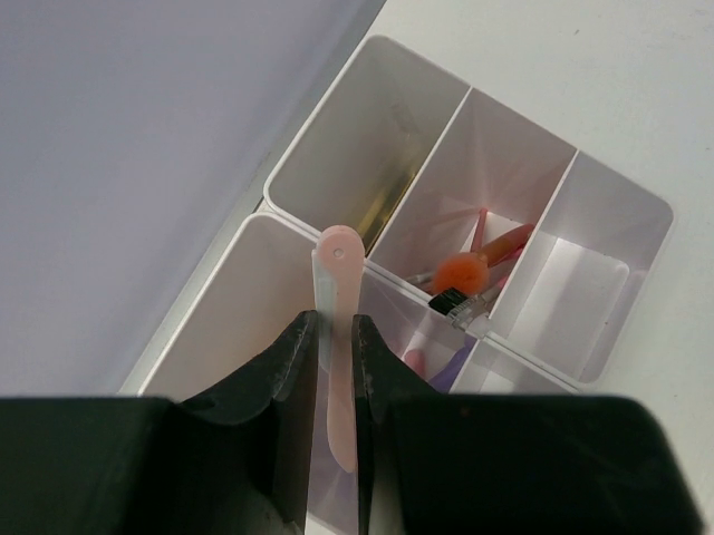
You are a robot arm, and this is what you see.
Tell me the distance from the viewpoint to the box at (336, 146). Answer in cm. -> It's 20.6 centimetres away.
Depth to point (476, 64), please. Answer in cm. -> Approximately 33.1 centimetres.
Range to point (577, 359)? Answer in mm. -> That's 241 millimetres.
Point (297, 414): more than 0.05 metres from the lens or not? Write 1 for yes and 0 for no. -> 1
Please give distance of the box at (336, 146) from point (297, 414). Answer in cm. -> My estimate is 14.5 centimetres.
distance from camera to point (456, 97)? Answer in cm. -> About 20.1 centimetres.
